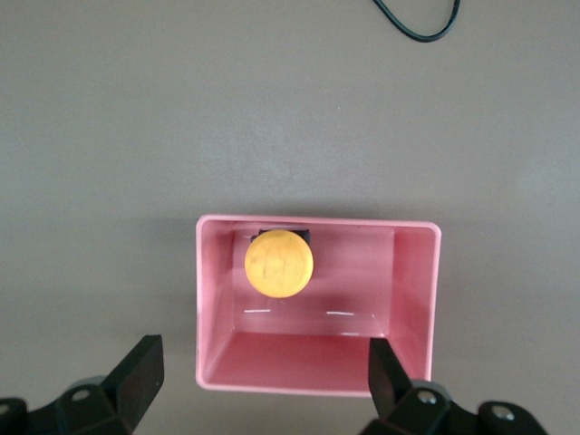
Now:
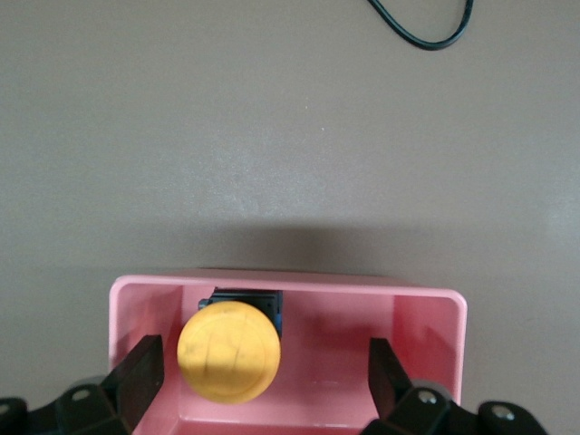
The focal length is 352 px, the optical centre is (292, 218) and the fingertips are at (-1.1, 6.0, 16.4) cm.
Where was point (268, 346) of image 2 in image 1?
[305, 258]
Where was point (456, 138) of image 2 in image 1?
[444, 113]
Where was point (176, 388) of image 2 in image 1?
[230, 306]
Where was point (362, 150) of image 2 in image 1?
[370, 124]
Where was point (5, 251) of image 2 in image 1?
[100, 207]
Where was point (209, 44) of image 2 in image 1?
[248, 42]
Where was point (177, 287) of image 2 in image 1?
[232, 230]
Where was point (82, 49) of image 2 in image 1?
[149, 48]
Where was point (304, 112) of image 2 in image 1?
[324, 95]
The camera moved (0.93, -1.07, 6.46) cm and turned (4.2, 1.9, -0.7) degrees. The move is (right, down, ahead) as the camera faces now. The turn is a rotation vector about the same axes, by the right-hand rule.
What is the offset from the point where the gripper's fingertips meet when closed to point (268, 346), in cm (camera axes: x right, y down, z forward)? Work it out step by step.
Match in image 1: (305, 258)
Lens distortion: small
With the camera's turn undone = (305, 258) rotated by (-4.2, -1.9, 0.7) degrees = (293, 284)
Parallax in y = 284 - 346 = -62 px
Pixels from centre = 284 - 218 = 66 px
Depth = (focal length × move down - pixels from centre × move ahead) / parallax = (352 × (-1.07) - 66 × 6.46) / (-62) = (-376.64 - 426.36) / (-62) = -803 / (-62) = 13.0 cm
Right of the camera = (x - centre x) × depth / focal length = (268 - 292) × 13.0 / 352 = -0.9 cm
Down from the camera = (y - centre y) × depth / focal length = (346 - 218) × 13.0 / 352 = 4.7 cm
From the fingertips = (right, down, depth) - fingertips = (-0.9, 4.7, 13.0) - (-1.1, 6.0, 16.4) = (0.2, -1.3, -3.4) cm
Between the fingers? maybe
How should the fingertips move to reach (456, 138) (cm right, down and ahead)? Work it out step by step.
Match in image 1: (444, 113)
Lens distortion: small
With the camera's turn undone = (444, 113) rotated by (-4.2, -1.9, 0.7) degrees = (429, 143)
Parallax in x = 429 - 456 = -27 px
Pixels from centre = 429 - 292 = 137 px
Depth = (focal length × move right - pixels from centre × move ahead) / parallax = (352 × 0.93 - 137 × 6.46) / (-27) = (327.36 - 885.02) / (-27) = -557.66 / (-27) = 20.7 cm
Right of the camera = (x - centre x) × depth / focal length = (456 - 292) × 20.7 / 352 = 9.6 cm
Down from the camera = (y - centre y) × depth / focal length = (138 - 218) × 20.7 / 352 = -4.7 cm
From the fingertips = (right, down, depth) - fingertips = (9.6, -4.7, 20.7) - (-1.1, 6.0, 16.4) = (10.7, -10.7, 4.3) cm
Between the fingers? no
